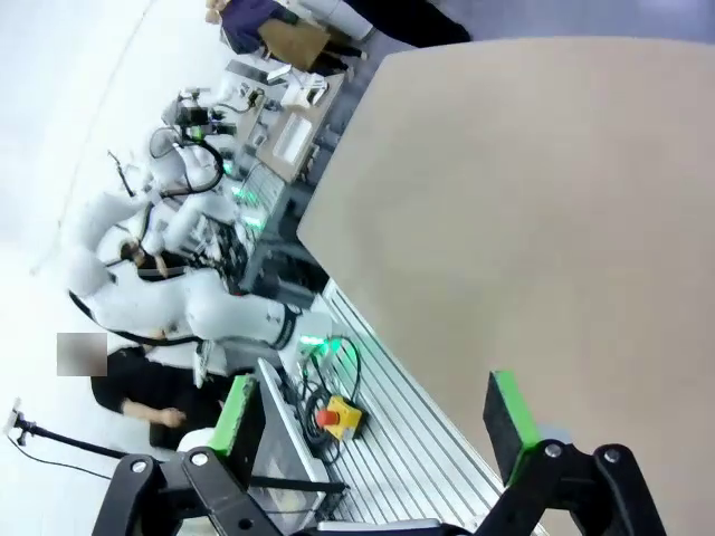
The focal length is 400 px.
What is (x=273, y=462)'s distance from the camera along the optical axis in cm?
106.6

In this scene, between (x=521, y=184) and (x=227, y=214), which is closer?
(x=521, y=184)

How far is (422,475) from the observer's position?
687mm

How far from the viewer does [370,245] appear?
819 millimetres

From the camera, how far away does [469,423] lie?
479mm

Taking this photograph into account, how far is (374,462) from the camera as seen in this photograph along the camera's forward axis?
806 millimetres

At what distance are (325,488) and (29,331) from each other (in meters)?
3.562

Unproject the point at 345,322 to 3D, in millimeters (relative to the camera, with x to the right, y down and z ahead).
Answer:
(-36, 123, 1075)

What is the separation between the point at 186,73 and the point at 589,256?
162.67 inches

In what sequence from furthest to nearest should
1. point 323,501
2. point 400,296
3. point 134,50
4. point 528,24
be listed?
1. point 134,50
2. point 528,24
3. point 323,501
4. point 400,296

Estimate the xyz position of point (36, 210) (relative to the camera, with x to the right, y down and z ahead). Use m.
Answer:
(-3.593, -0.730, 3.431)

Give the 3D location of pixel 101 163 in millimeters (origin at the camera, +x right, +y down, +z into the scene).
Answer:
(-2721, -1186, 3540)

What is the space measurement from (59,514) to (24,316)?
1987 mm

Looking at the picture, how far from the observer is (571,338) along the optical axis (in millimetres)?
402

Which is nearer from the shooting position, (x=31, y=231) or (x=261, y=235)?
(x=261, y=235)

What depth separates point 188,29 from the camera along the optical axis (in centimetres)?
320.1

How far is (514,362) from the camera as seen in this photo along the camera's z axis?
1.498 feet

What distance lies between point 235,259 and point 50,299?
2560 millimetres

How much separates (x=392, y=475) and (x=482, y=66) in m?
0.826

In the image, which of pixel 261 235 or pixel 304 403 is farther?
pixel 261 235

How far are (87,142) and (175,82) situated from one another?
113.3 cm

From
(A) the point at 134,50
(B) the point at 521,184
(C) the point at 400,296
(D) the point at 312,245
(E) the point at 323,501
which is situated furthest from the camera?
(A) the point at 134,50

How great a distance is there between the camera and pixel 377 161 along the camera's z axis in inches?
35.76
